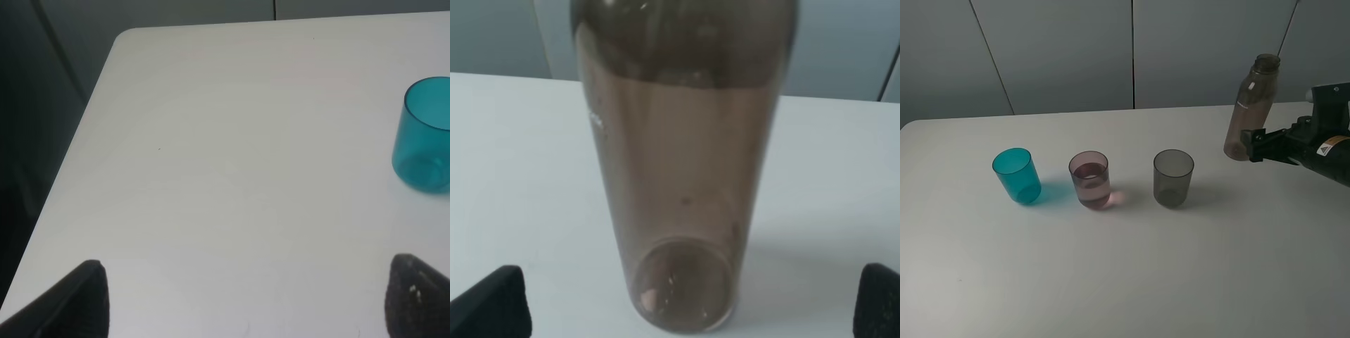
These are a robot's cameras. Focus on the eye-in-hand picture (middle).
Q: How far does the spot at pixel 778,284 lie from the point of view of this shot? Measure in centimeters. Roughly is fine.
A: The depth is 26cm.
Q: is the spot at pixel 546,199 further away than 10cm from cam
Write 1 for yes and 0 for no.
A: 1
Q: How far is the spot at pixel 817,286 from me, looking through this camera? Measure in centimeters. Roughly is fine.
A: Roughly 26cm.
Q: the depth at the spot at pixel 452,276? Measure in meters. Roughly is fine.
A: It's about 0.26m away.
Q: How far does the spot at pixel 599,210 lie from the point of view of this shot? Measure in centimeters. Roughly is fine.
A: It's about 29cm away.
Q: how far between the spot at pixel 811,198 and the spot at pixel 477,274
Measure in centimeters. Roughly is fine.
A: 22cm or so.
